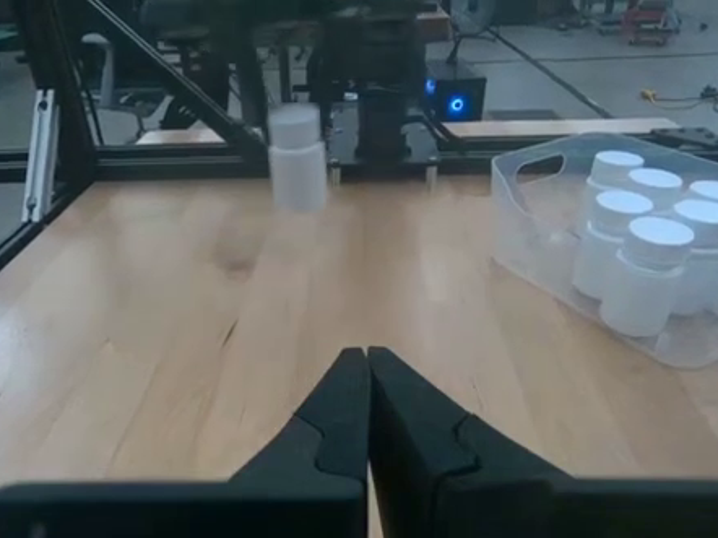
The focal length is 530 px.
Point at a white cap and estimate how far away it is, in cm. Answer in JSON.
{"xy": [712, 218], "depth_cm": 33.8}
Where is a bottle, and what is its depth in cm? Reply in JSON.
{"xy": [647, 272], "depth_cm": 33.1}
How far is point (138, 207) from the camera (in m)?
0.566
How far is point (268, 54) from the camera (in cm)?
36.9
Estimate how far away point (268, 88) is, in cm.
38.1
